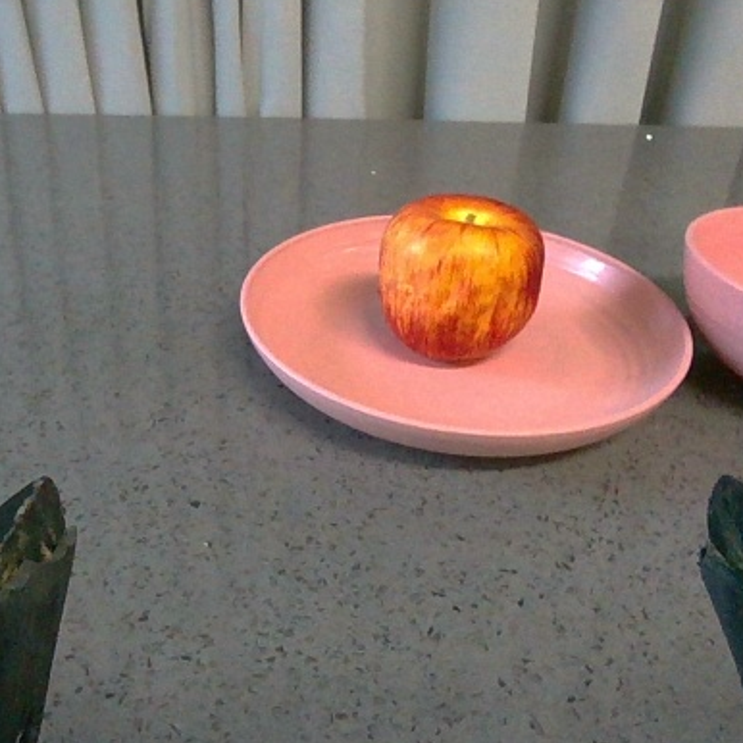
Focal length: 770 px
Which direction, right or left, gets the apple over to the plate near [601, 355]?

Right.

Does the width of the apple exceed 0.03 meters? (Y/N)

Y.

